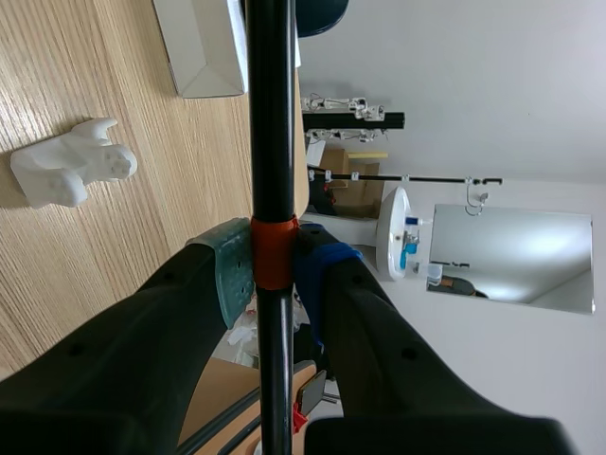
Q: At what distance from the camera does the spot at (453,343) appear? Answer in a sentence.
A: The spot at (453,343) is at a depth of 2.34 metres.
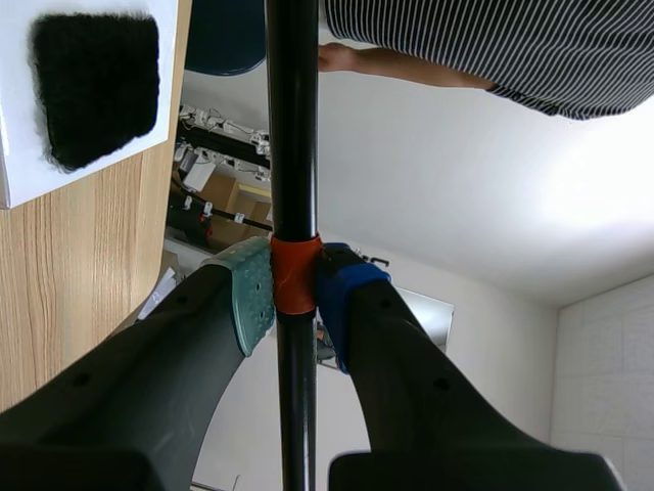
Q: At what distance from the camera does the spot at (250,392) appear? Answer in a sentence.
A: The spot at (250,392) is at a depth of 2.37 metres.
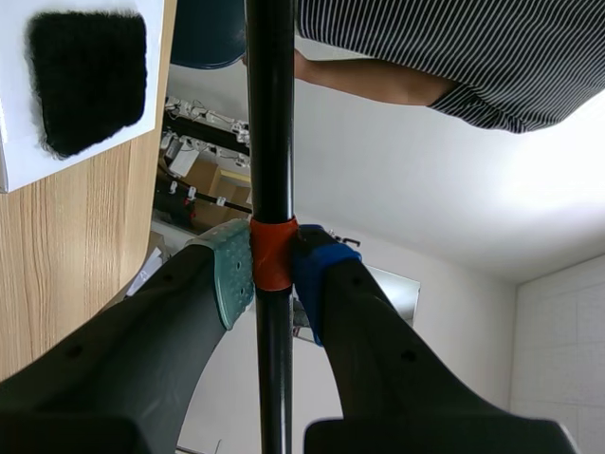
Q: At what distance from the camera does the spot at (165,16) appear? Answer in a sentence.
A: The spot at (165,16) is at a depth of 0.43 metres.
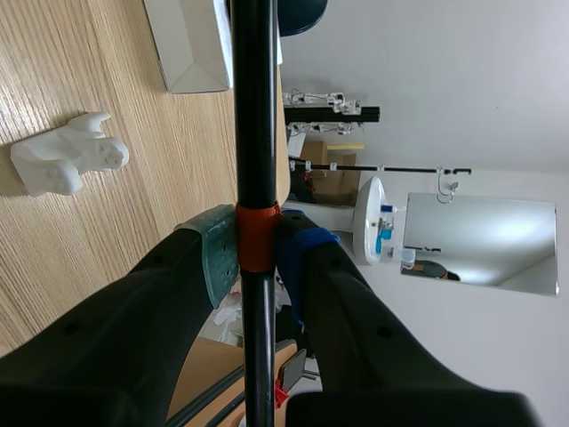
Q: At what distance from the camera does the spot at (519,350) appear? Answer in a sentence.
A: The spot at (519,350) is at a depth of 2.10 metres.
